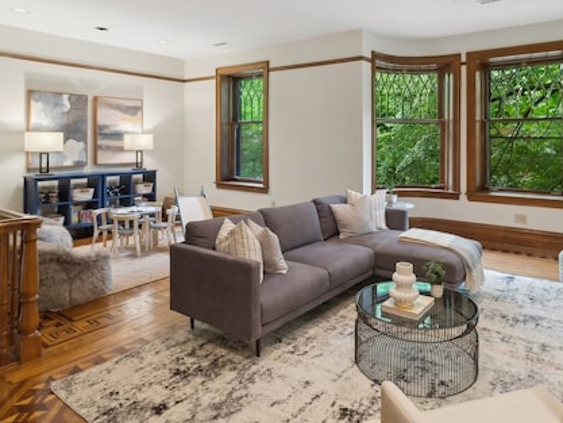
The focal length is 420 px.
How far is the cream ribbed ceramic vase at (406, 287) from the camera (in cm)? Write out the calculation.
Edges: (408, 262), (402, 307)
Physical span ≈ 28.3 cm
Apparent span = √((408 − 402)² + (307 − 262)²) = 45 px
Distance from the camera = focal length × physical span ÷ apparent span = 420 × 28.3 ÷ 45 = 264.1 cm
